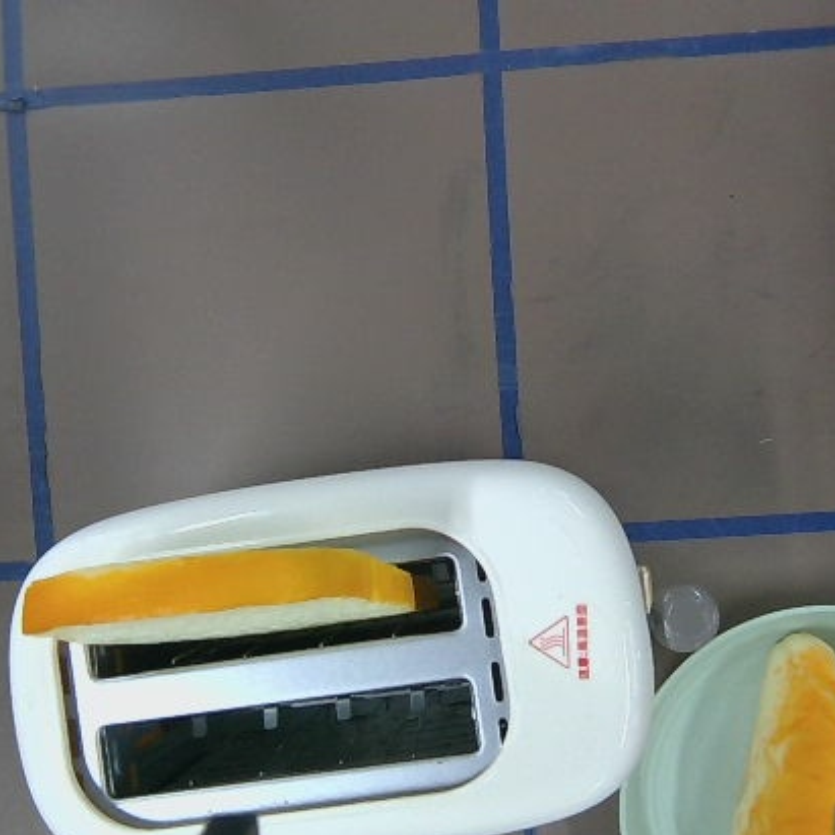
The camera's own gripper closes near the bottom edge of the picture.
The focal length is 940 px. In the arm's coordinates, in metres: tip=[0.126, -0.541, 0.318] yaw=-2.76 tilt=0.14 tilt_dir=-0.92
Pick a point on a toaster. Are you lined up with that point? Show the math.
Toaster: at (482, 712)
Going straight down, the gripper lands at: (527, 670)
Gap right in the picture ≈ -0.015 m
Gap up in the picture ≈ -0.014 m
Picture right, in the arm's axes = (cos(yaw), sin(yaw)) = (cos(-2.76), sin(-2.76)) = (-0.928, -0.372)
Picture up, in the arm's axes = (-sin(yaw), cos(yaw)) = (0.372, -0.928)
Move = gap right · picture right + gap up · picture up = -0.015 · (-0.928, -0.372) + (-0.014) · (0.372, -0.928) = (0.009, 0.019) m
New position = tip + move = (0.126, -0.541) + (0.009, 0.019) = (0.135, -0.522) m
Length of the move = √(0.009² + 0.019²) = 0.021 m
Lined up (within 0.02 m)? 0.021 ≥ 0.02, so no
